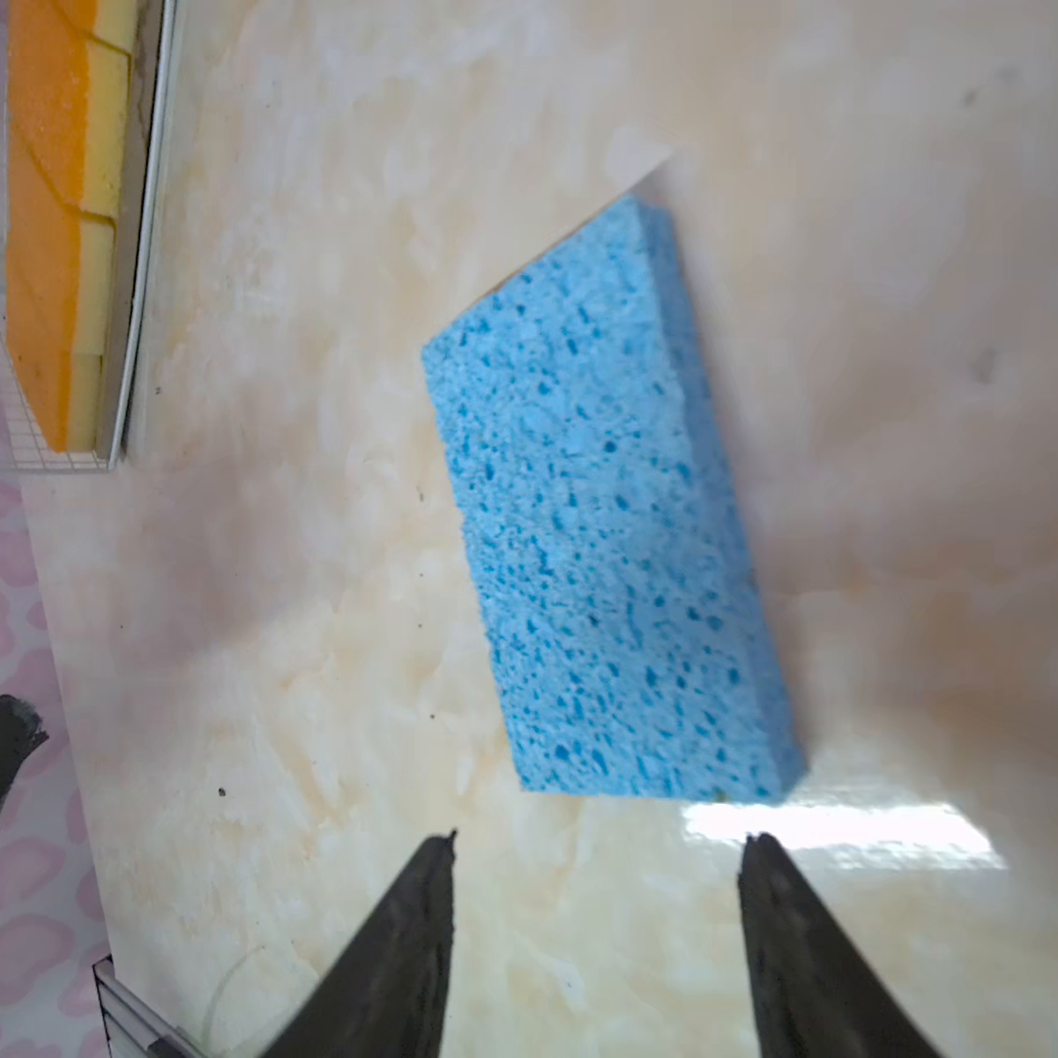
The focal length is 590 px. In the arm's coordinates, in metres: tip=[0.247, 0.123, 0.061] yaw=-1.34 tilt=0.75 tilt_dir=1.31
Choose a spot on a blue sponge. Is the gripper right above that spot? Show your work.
Blue sponge: pixel (637, 670)
Where the gripper would land: (708, 764)
Error right in the picture ≈ -0.019 m
Error up in the picture ≈ 0.016 m
Picture right, in the arm's axes = (cos(yaw), sin(yaw)) = (cos(-1.34), sin(-1.34)) = (0.229, -0.973)
Picture up, in the arm's axes = (-sin(yaw), cos(yaw)) = (0.973, 0.229)
Move = error right * picture right + error up * picture up = -0.019 * (0.229, -0.973) + 0.016 * (0.973, 0.229) = (0.011, 0.022) m
Target = tip + move = (0.247, 0.123) + (0.011, 0.022) = (0.258, 0.145) m
Length of the move = sqrt(0.011^2 + 0.022^2) = 0.025 m
Lined up (within 0.02 m)? 0.025 >= 0.02, so no
